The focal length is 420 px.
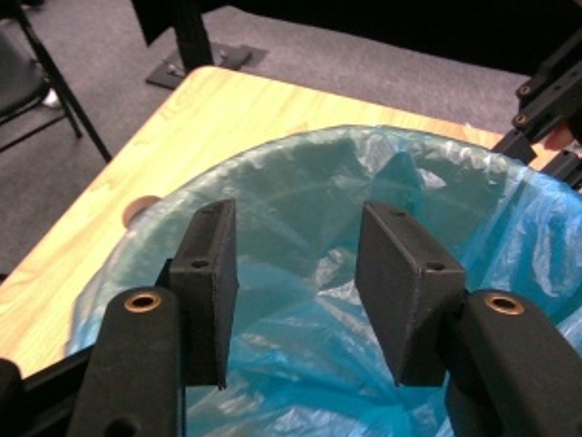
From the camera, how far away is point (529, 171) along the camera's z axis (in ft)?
0.620

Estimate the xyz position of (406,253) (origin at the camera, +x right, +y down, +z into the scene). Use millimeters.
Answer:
(22, 7, 83)

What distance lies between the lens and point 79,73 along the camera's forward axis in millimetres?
1657

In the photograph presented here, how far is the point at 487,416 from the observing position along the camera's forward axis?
64 millimetres

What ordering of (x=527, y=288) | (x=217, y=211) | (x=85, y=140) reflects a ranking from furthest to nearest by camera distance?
(x=85, y=140) > (x=527, y=288) > (x=217, y=211)

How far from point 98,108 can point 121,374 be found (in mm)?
1688

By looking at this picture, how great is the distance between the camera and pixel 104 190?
1.499 ft

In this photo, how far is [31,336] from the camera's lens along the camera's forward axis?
36.0 cm

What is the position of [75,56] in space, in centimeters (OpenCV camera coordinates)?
(-93.3, -70.1, 173.1)

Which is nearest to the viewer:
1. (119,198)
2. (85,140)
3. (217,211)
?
(217,211)

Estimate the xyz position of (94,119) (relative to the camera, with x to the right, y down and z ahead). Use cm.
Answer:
(-72.5, -36.4, 148.3)

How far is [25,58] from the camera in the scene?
3.092ft

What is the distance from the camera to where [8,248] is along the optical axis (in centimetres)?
116.2

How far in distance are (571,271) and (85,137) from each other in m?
1.523

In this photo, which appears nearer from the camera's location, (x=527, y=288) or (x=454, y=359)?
(x=454, y=359)

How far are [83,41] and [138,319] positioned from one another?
6.957 feet

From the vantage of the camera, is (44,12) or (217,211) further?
(44,12)

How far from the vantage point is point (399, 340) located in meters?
0.083

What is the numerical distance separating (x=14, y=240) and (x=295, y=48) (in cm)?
121.4

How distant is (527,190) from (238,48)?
1.647m

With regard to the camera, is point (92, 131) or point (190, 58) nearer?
point (92, 131)

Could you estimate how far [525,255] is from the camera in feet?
0.597

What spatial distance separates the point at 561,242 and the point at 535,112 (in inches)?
4.07
